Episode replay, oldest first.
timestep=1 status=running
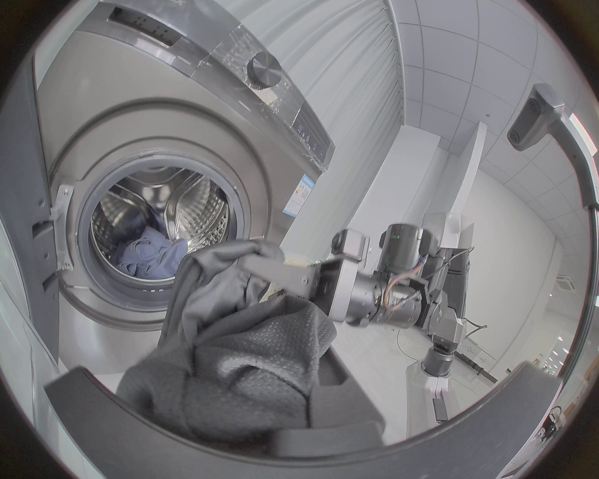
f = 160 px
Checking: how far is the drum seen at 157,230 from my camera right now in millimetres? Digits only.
409

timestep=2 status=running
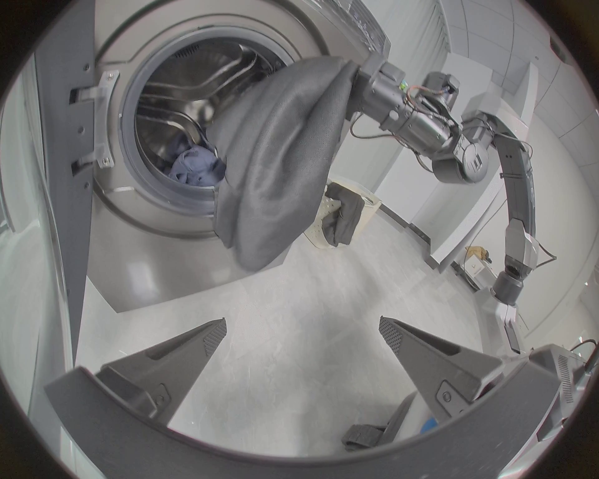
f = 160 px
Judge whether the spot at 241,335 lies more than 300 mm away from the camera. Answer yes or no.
Yes

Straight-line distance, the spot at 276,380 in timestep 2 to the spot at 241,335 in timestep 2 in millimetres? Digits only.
155

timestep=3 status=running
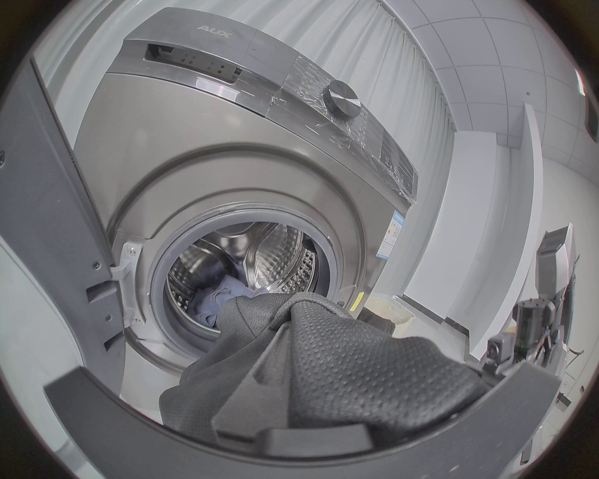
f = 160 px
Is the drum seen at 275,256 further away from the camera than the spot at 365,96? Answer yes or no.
No

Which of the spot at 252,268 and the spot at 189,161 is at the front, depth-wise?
spot at 189,161

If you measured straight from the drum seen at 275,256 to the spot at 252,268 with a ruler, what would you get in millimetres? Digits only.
92

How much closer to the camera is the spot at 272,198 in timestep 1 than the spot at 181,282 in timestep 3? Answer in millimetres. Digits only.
103

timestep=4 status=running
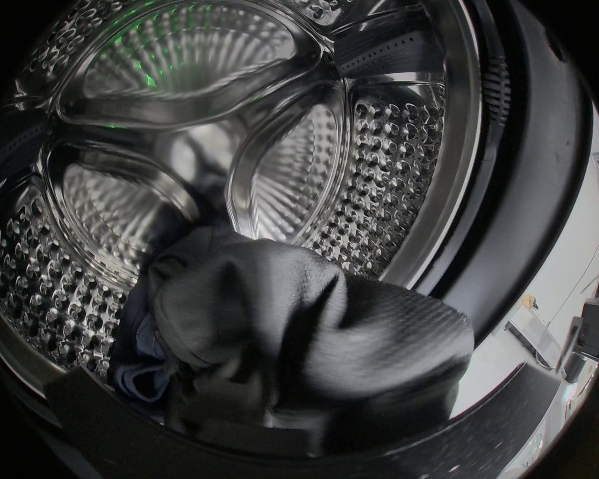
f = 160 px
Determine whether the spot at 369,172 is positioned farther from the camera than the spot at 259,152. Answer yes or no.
Yes

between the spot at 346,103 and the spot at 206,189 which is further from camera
spot at 346,103

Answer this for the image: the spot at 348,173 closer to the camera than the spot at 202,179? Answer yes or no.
No

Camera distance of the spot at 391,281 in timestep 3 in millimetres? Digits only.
1795

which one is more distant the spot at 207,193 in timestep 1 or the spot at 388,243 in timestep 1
spot at 207,193 in timestep 1

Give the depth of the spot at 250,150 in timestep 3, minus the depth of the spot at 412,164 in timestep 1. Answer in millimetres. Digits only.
-2005

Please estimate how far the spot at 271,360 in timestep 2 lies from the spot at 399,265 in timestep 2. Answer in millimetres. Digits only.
1173

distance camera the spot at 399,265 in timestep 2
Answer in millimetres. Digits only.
1152

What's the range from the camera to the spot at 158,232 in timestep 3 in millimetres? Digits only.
152

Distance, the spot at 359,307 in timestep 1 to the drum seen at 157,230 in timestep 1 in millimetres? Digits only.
577

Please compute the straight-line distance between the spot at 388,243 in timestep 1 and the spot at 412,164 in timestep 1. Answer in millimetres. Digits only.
2912

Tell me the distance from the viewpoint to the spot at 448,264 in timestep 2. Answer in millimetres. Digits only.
1378

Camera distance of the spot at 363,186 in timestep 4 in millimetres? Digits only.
277

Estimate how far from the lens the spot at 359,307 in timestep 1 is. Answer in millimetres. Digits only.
144

